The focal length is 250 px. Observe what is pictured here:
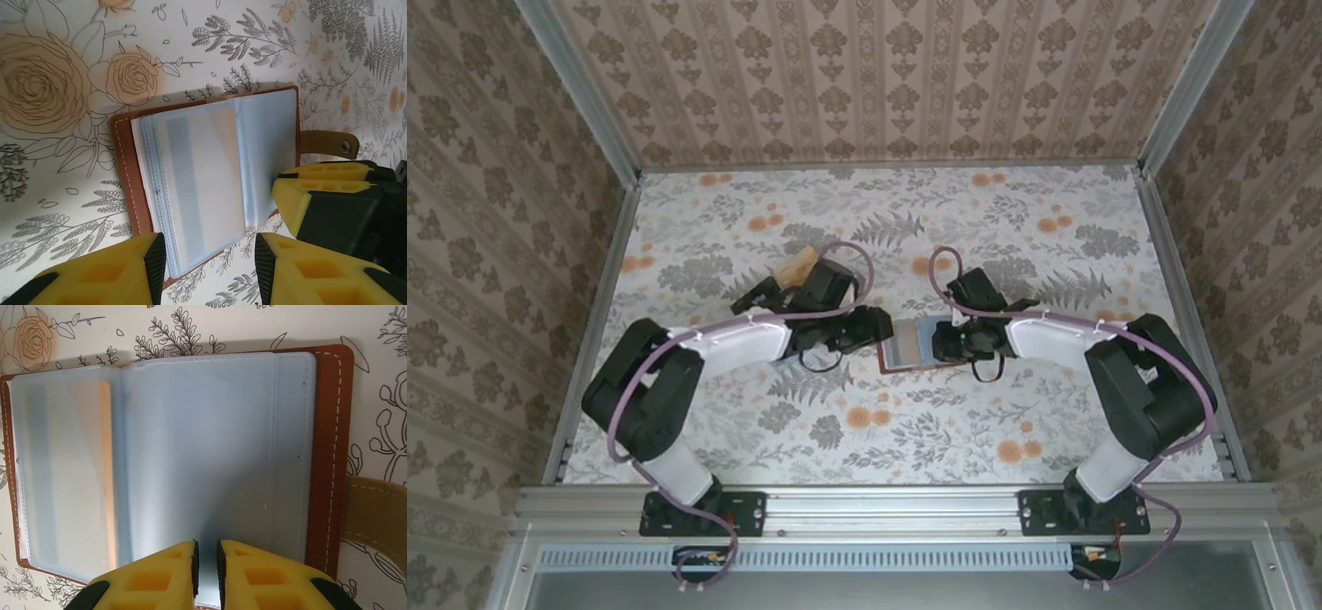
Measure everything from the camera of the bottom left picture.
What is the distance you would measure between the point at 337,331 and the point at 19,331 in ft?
0.48

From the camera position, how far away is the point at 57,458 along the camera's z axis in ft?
0.36

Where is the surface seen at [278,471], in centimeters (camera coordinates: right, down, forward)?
(2.4, 0.5, 8.1)

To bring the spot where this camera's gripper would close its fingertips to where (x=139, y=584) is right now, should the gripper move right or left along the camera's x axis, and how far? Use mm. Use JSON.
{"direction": "left", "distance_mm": 19}

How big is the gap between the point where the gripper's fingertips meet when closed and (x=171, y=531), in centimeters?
1.6

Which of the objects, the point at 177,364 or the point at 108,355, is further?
the point at 108,355

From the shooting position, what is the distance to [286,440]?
7.9cm

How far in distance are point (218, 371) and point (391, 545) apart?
3.12 inches

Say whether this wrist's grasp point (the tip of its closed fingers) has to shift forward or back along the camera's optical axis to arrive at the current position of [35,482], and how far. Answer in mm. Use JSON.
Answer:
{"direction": "forward", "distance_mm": 24}

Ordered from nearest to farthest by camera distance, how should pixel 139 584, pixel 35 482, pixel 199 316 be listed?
pixel 139 584
pixel 199 316
pixel 35 482

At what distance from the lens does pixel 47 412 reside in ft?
0.36

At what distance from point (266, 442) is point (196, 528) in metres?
0.04

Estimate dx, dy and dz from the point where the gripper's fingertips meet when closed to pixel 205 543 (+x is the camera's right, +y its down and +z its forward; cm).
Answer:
(-0.1, -0.4, -0.1)

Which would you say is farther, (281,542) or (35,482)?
(35,482)

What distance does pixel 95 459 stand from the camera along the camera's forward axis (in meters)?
0.10

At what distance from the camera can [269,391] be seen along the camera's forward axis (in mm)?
78

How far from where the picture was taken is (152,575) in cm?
7.0

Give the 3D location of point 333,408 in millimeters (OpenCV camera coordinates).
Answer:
(40, -15, 77)

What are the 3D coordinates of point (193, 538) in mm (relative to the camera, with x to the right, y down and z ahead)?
(-5, 30, 94)

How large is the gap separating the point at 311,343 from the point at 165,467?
0.214 ft

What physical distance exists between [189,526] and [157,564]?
24 millimetres

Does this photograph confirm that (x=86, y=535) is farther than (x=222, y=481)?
Yes

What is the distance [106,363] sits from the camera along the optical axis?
0.11 m

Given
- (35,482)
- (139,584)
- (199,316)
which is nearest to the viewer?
(139,584)

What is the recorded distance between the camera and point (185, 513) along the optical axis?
9.3cm

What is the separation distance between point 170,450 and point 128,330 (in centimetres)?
5.5

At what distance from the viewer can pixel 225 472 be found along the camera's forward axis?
0.282 ft
